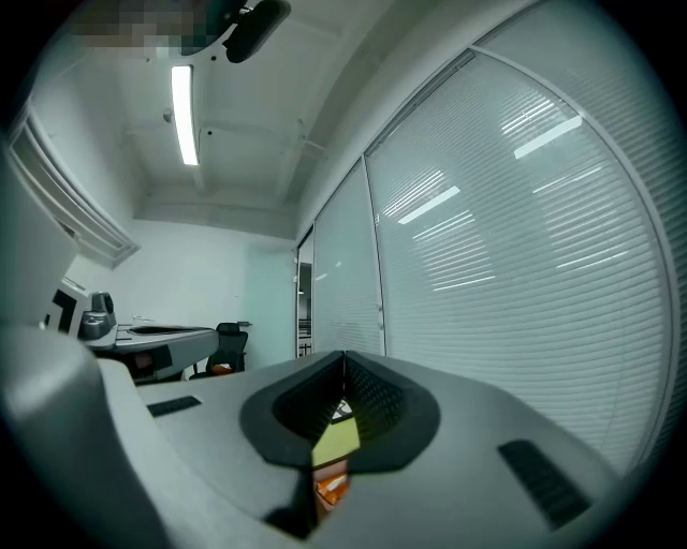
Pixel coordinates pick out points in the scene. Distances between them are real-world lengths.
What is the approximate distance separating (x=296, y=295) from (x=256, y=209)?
5.155ft

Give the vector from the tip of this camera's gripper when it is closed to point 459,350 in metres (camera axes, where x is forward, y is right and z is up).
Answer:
(0.357, 0.403, -0.224)

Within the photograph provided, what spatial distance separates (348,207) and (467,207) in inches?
34.53

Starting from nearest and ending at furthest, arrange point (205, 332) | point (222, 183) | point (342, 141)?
point (205, 332) < point (342, 141) < point (222, 183)

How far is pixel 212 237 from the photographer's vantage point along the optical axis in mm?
1961

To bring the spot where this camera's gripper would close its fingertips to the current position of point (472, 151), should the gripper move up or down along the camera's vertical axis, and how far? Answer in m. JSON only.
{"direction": "up", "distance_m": 0.512}

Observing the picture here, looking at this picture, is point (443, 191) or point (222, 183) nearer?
point (443, 191)

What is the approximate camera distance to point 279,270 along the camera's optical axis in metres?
2.285

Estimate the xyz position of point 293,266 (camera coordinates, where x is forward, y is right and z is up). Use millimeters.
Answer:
(2404, -800, 65)

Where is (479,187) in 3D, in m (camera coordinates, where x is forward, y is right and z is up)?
(0.440, 0.471, 0.296)

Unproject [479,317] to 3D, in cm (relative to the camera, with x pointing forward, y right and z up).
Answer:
(42.7, 43.0, -15.3)

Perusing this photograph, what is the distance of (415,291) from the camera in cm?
65.5

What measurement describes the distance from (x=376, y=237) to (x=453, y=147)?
22.97 inches

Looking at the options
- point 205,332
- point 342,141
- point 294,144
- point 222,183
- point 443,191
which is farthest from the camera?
point 222,183

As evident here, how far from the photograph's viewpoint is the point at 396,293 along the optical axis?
0.744 metres

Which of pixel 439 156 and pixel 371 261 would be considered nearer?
pixel 439 156

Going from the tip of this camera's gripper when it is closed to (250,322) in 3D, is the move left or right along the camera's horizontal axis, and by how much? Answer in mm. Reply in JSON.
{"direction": "left", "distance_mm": 1254}

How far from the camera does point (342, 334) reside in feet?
3.542

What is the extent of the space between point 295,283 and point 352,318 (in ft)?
5.103

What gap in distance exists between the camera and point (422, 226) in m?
0.650

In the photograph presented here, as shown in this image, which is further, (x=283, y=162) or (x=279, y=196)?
(x=279, y=196)

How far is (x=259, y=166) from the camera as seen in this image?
205.4cm

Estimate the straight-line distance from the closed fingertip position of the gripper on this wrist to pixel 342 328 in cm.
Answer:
104.1

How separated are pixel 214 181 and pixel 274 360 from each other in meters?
2.976

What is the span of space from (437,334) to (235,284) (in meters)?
2.323

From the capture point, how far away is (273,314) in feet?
6.791

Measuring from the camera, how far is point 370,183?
0.996 meters
